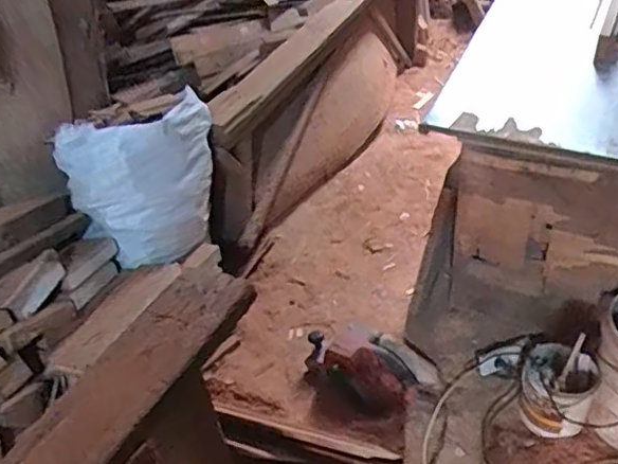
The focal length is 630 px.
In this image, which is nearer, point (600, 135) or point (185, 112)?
point (600, 135)

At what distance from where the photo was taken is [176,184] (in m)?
1.71

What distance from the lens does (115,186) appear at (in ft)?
5.28

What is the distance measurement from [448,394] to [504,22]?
1.10 metres

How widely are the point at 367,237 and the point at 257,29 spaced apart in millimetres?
871

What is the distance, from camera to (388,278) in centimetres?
228.0

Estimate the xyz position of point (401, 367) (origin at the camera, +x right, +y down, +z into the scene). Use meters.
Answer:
(0.266, 0.388, 1.811)

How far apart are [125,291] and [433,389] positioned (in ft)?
2.91

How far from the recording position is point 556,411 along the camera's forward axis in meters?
1.59

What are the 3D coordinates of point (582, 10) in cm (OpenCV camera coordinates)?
(80.1, -64.9, 182.7)

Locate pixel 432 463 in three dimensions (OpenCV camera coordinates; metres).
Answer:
(0.320, 0.600, 1.634)

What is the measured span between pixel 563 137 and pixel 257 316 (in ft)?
3.62

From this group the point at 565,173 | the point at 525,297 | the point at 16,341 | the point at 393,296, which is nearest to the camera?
the point at 16,341

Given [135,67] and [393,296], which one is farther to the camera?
[393,296]

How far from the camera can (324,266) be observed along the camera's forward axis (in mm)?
2354

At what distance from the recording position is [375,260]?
237.5cm

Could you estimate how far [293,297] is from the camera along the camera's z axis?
2.20 m

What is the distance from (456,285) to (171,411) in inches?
46.96

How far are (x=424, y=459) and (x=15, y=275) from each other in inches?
43.51

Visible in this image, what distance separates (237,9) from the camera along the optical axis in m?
2.09

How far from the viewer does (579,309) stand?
5.674 ft

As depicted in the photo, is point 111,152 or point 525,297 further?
point 525,297

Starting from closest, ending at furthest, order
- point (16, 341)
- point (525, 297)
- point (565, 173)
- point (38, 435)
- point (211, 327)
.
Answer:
point (38, 435) → point (211, 327) → point (16, 341) → point (565, 173) → point (525, 297)
